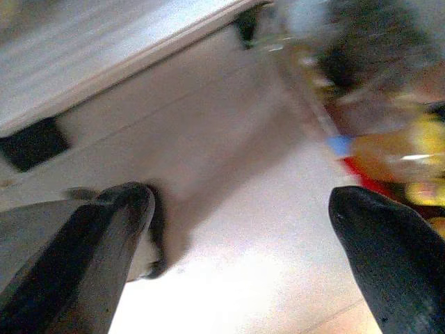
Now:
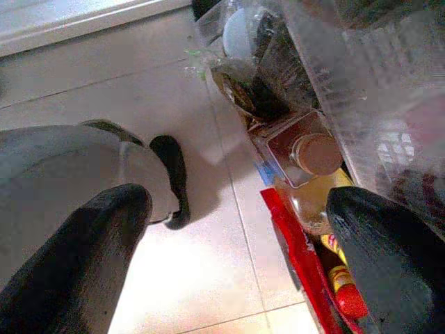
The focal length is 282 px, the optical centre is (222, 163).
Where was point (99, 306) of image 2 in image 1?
on the gripper
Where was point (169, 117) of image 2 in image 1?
[233, 127]
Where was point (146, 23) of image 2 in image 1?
[197, 44]
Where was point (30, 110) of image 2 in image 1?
[102, 150]
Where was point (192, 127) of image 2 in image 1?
[256, 131]
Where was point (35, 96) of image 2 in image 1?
[106, 135]
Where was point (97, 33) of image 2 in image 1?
[155, 63]
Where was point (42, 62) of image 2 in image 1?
[109, 102]
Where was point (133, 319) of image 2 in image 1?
out of view
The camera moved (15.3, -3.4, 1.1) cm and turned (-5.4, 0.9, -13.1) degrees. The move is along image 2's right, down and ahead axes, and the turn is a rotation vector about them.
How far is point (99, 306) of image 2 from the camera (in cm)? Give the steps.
In image 1: it moves with the camera, so can't triangulate
Depth ≈ 6.9 cm
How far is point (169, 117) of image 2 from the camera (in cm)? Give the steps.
In image 1: (233, 127)
Lens distortion: small
Corrected for the turn = (233, 127) rotated by (5.4, -0.9, 13.1) degrees = (240, 103)
Shift in x = 240 − 169 = 71 px
Pixels from centre = 240 − 222 = 18 px
Depth = (focal length × move right − pixels from centre × move ahead) ÷ shift = (282 × 15.3 − 18 × 1.1) ÷ 71 = (4314.6 − 19.8) ÷ 71 = 4294.8 ÷ 71 = 60.5 cm
